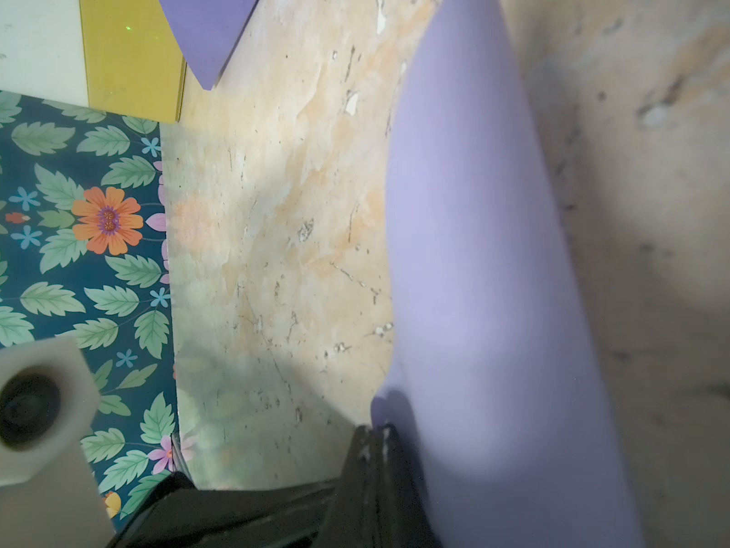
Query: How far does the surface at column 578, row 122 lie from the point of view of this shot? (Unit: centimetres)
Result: About 5.6 cm.
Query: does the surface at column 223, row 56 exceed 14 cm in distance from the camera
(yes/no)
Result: Yes
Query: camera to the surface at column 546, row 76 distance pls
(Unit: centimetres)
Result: 5.9 cm.
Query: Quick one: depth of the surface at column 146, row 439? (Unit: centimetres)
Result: Depth: 53.6 cm.
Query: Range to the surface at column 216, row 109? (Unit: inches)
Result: Somewhere near 9.2 in.
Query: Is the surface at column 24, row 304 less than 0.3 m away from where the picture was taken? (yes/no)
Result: No
